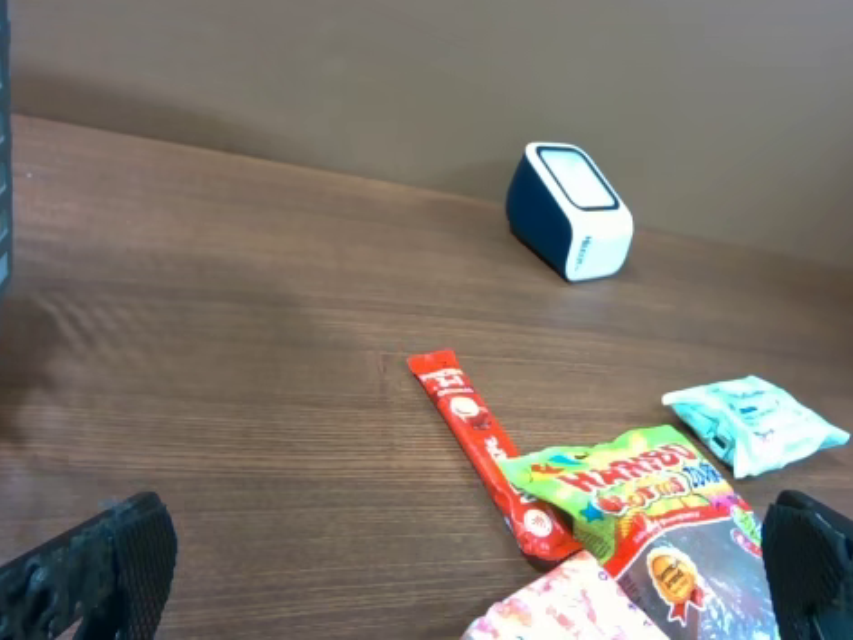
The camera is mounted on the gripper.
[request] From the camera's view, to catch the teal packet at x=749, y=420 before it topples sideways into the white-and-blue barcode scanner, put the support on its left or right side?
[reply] left
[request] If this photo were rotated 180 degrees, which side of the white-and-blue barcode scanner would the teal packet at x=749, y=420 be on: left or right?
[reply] left
